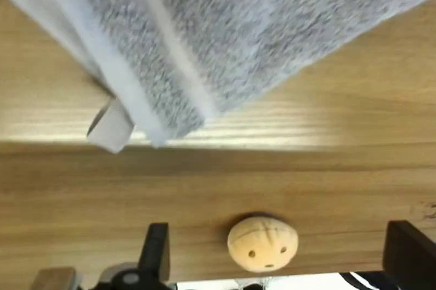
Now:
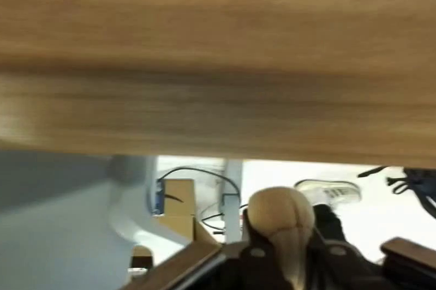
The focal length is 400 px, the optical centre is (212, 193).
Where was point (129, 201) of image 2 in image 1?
out of view
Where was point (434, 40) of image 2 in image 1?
[249, 204]
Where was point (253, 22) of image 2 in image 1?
[124, 204]
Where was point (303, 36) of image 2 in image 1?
[161, 208]
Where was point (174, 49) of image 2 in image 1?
[71, 222]
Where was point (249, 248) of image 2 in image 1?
on the gripper
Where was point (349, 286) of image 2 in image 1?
on the gripper
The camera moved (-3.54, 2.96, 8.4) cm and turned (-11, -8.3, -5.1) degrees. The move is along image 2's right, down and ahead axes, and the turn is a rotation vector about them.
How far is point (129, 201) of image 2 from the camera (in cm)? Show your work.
In image 1: out of view, so can't triangulate
Depth by eye: about 49.5 cm
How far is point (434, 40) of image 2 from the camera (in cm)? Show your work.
In image 1: (249, 204)
Lens distortion: small
Corrected for the turn = (249, 204) rotated by (11, 8.3, 5.1) degrees = (312, 132)
Parallax in x = 312 - 434 = -122 px
Pixels from centre = 312 - 212 = 100 px
Depth = (focal length * move right - pixels from centre * move ahead) / parallax = (400 * (-3.54) - 100 * 8.4) / (-122) = (-1416 - 840) / (-122) = -2256 / (-122) = 18.5 cm
